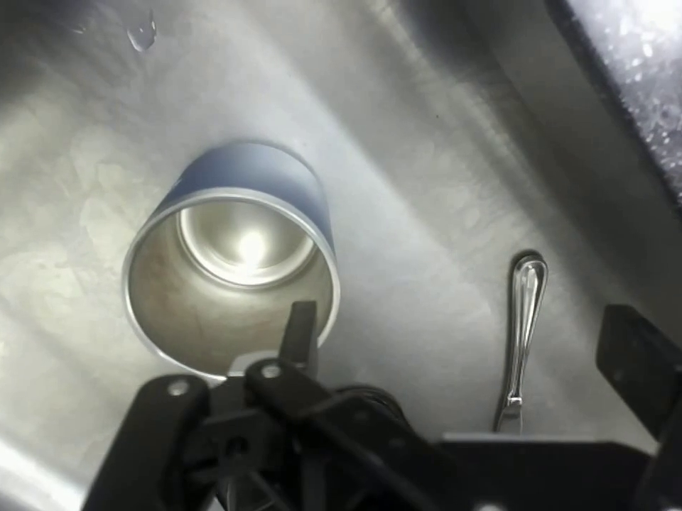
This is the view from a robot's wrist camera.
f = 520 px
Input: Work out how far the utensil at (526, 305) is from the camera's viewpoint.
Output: 330 millimetres
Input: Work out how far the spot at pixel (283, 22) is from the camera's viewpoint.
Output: 265 millimetres
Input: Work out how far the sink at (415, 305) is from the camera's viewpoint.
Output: 332 millimetres
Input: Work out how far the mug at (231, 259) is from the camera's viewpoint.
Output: 313 millimetres
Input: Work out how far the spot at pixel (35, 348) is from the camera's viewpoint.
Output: 329 millimetres
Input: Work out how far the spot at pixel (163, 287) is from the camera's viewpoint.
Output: 262 millimetres
